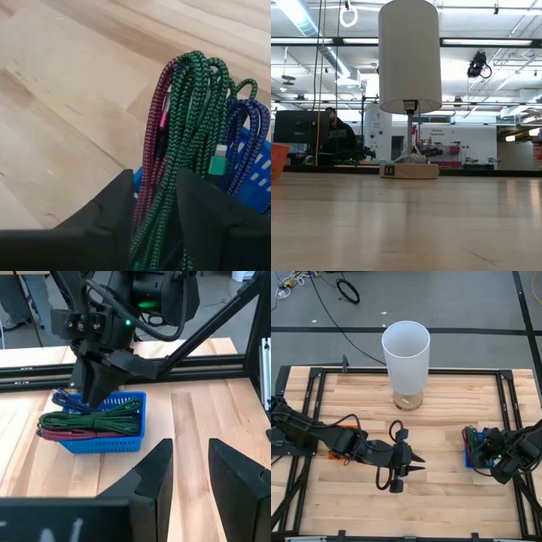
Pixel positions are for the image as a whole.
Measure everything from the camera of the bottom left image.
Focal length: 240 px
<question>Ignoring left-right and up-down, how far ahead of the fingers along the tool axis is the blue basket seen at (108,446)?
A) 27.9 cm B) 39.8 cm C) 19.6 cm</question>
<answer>A</answer>
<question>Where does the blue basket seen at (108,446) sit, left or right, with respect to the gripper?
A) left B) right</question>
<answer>A</answer>
